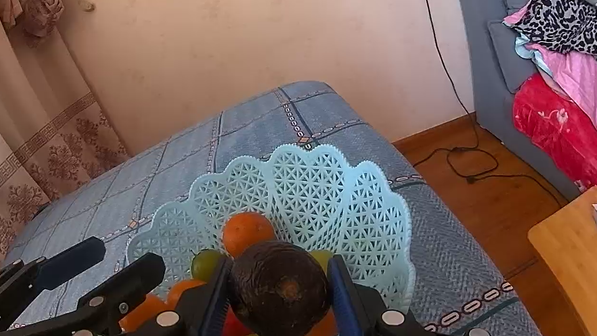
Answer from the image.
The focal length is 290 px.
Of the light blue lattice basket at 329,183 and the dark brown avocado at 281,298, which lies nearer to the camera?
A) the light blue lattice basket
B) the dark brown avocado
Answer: B
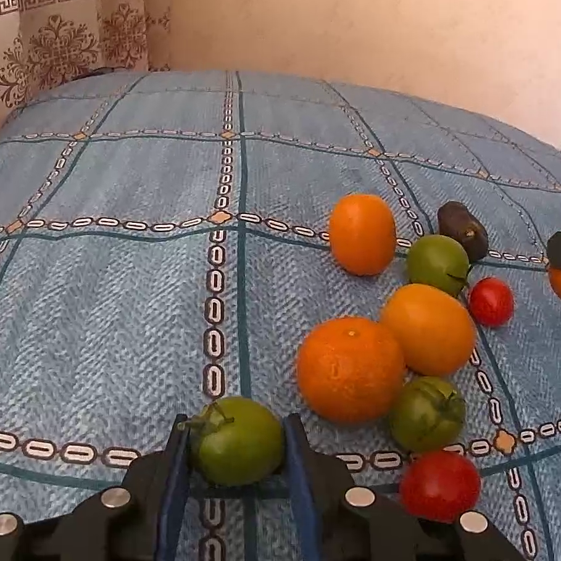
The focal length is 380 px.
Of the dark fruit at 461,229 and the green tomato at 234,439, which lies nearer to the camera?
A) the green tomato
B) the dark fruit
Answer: A
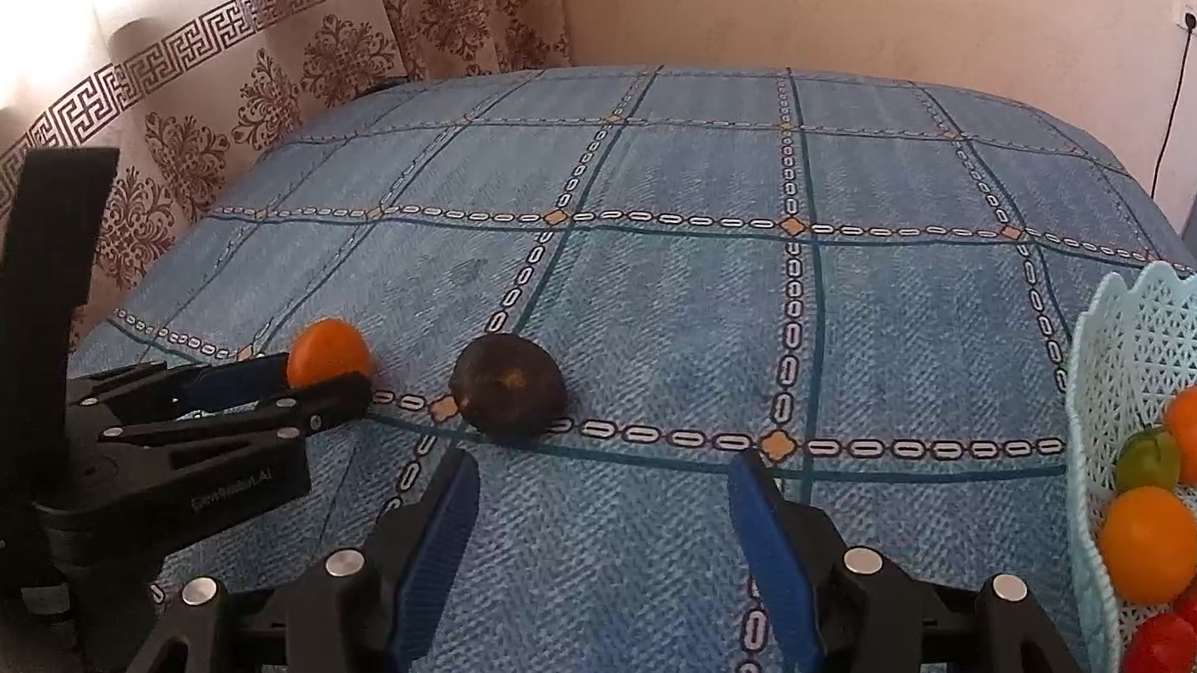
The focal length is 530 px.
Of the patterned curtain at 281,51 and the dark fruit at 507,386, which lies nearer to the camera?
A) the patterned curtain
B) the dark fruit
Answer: B
